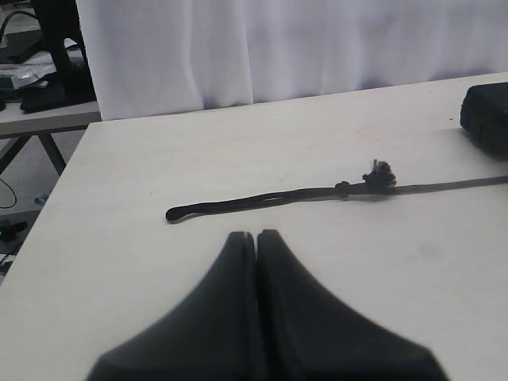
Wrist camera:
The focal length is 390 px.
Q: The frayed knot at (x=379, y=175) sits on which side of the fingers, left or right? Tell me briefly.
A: Going by the photo, right.
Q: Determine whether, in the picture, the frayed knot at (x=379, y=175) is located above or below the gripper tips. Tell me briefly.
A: The frayed knot at (x=379, y=175) appears above the gripper tips in the picture.
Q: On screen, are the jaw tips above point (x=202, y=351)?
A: Yes.
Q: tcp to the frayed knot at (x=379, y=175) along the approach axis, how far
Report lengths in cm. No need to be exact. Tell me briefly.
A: Roughly 32cm.
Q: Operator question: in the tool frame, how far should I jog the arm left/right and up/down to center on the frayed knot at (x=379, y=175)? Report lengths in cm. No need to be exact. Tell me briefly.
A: Shift 15cm right and 9cm down.
